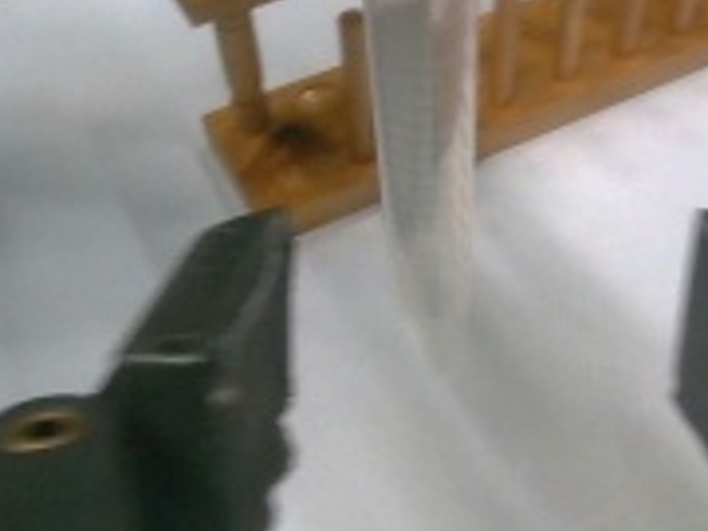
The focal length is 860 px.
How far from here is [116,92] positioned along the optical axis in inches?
15.08

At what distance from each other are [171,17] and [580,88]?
0.677ft

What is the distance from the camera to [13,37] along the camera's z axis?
41.9cm

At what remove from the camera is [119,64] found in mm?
397

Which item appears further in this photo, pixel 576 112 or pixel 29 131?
pixel 29 131

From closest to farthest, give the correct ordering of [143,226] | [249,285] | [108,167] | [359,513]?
1. [249,285]
2. [359,513]
3. [143,226]
4. [108,167]

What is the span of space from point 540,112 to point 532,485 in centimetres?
15.2

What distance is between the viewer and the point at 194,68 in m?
0.391

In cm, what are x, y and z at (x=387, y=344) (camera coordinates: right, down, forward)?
(1.1, 2.5, 27.9)

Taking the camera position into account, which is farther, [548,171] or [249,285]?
[548,171]

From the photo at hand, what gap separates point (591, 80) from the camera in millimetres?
336

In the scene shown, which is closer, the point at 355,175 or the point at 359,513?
the point at 359,513

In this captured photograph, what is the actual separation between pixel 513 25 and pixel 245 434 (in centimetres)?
25.3

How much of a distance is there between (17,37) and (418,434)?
11.50 inches

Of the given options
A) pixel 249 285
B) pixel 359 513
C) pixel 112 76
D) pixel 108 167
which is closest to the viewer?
pixel 249 285

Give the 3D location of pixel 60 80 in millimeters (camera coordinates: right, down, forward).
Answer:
(-132, -84, 392)

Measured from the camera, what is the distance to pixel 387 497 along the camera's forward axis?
0.243 meters

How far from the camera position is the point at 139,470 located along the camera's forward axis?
7.6 cm

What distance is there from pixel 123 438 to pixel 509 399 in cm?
20.1

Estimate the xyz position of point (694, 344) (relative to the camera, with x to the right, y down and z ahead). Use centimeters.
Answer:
(3.8, 0.9, 9.3)

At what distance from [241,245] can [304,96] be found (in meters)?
0.258

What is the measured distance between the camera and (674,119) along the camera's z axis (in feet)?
1.111

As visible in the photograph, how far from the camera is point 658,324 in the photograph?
27.3 centimetres
